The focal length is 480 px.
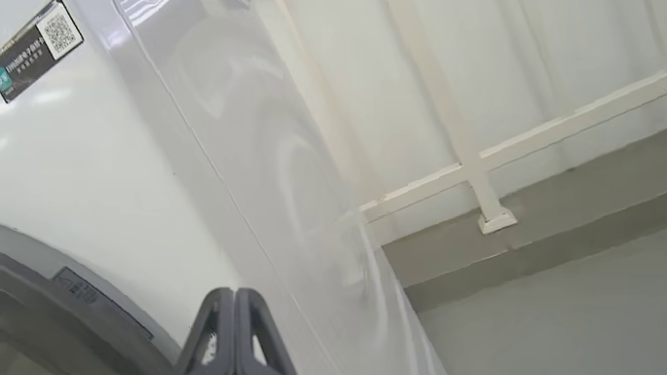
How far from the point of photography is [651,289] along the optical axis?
881 millimetres

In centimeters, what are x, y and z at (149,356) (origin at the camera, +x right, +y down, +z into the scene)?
(-9.8, 9.3, 24.2)

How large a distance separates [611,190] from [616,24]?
0.308 metres

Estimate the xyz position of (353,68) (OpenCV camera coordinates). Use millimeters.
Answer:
(36, -236, 1021)

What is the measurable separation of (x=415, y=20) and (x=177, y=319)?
0.867 metres

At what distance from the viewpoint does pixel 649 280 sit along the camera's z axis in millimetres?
903

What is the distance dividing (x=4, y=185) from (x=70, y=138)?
56 mm

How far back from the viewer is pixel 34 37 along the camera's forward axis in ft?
0.713

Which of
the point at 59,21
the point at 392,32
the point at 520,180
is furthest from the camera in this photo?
the point at 520,180

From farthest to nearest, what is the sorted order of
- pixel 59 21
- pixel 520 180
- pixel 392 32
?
pixel 520 180
pixel 392 32
pixel 59 21

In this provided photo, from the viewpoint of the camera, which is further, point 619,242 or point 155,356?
point 619,242

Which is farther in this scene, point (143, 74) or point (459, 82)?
point (459, 82)

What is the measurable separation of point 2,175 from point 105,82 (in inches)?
3.40

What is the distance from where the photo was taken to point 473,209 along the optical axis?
1.149 metres

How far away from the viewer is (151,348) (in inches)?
9.59

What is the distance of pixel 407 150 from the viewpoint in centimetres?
106.9

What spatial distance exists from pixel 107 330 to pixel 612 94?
105.2cm

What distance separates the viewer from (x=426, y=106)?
3.413 feet

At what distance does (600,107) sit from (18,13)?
1.046 meters

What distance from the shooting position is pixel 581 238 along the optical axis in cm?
100.6

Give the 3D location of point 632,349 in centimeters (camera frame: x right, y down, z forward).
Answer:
(42.6, 23.7, 78.2)

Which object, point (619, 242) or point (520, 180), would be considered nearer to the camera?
point (619, 242)

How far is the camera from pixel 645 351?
77.0cm
